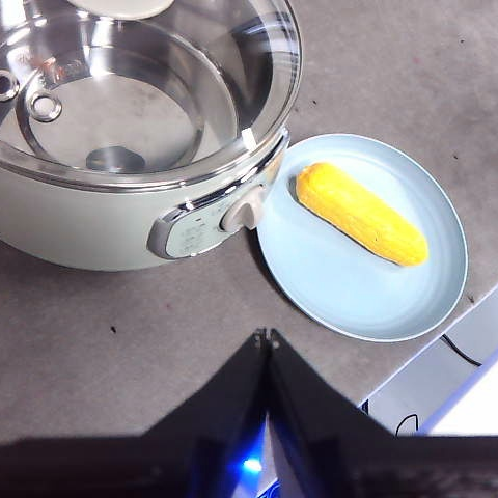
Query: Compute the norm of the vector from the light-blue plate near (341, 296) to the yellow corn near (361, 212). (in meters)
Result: 0.075m
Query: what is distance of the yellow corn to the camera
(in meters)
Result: 0.408m
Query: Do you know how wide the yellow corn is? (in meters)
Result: 0.044m
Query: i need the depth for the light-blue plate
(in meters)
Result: 0.403m
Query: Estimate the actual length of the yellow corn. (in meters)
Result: 0.135m
